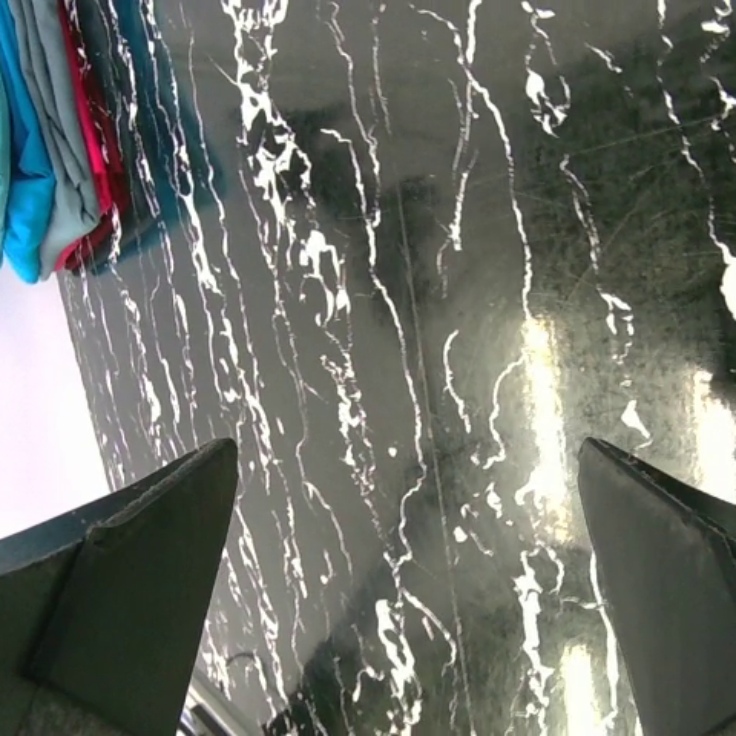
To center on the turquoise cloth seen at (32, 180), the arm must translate left.
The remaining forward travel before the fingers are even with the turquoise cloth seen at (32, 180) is 324 millimeters.
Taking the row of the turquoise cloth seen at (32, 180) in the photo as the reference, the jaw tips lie below it.
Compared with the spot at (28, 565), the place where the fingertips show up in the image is higher.
